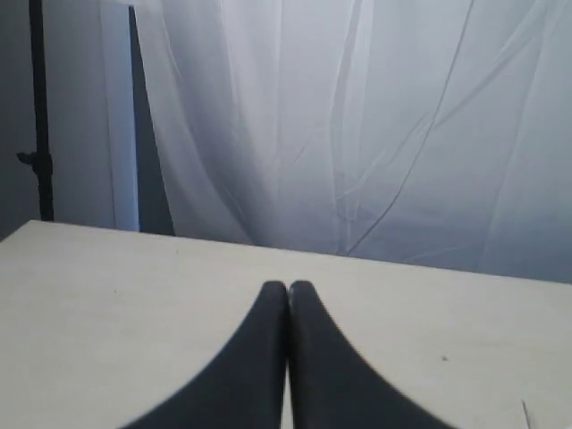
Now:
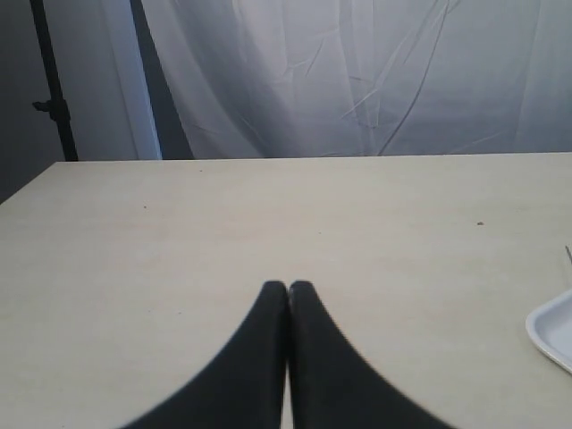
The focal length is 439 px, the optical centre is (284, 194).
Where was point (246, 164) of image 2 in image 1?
[223, 249]
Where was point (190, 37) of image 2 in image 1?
[187, 110]
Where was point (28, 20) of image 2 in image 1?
[28, 70]
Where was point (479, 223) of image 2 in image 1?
[443, 359]
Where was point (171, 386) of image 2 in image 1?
out of view
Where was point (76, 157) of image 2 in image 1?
[51, 214]
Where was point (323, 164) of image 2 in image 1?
[298, 261]
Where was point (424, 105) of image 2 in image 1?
[401, 207]
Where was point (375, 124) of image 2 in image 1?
[353, 218]
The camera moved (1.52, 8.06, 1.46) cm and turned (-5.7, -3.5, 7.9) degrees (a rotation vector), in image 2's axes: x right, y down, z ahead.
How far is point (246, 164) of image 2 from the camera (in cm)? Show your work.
In image 1: (223, 249)
Lens distortion: small
Corrected for the turn = (223, 249) rotated by (5.7, 3.5, -7.9) degrees = (255, 211)
Shift in y = 211 - 164 = 47 px
Pixels from centre = 211 - 194 = 17 px
Depth = (focal length * move down - pixels from centre * move ahead) / shift = (439 * 8.06 - 17 * 1.46) / 47 = (3538.34 - 24.82) / 47 = 3513.52 / 47 = 74.8 cm
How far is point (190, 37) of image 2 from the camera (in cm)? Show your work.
In image 1: (187, 110)
Lens distortion: small
Corrected for the turn = (187, 110) rotated by (5.7, 3.5, -7.9) degrees = (199, 78)
Shift in y = 78 - 37 = 41 px
Pixels from centre = 78 - 194 = -116 px
Depth = (focal length * move down - pixels from centre * move ahead) / shift = (439 * 8.06 - (-116) * 1.46) / 41 = (3538.34 - (-169.36)) / 41 = 3707.7 / 41 = 90.4 cm
